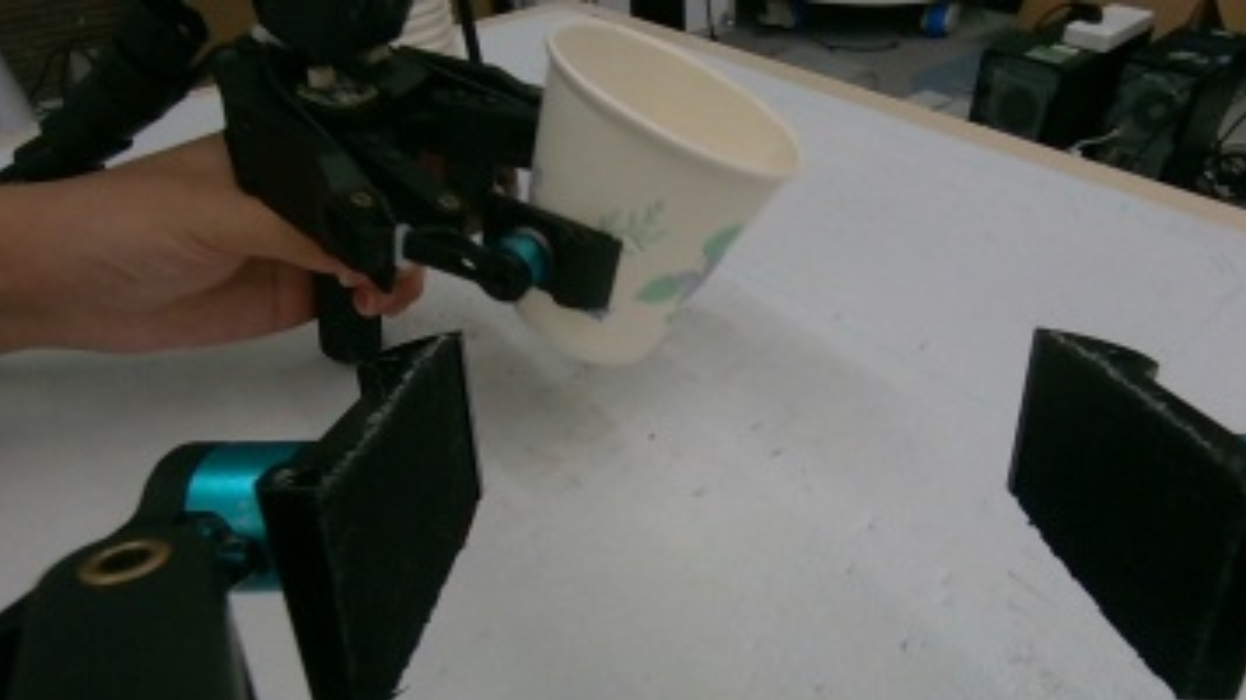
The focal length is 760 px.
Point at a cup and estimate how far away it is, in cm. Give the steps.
Pixel: (666, 155)
Opposite edges: (539, 130), (712, 267)
Size in the image = √((712 − 539)² + (267 − 130)²) = 221 px
Real size ≈ 6.4 cm
Distance = focal length × real size ÷ size in the image = 760 × 6.4 ÷ 221 = 22.0 cm
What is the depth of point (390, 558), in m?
0.083
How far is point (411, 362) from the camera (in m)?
0.096
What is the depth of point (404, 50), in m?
0.260
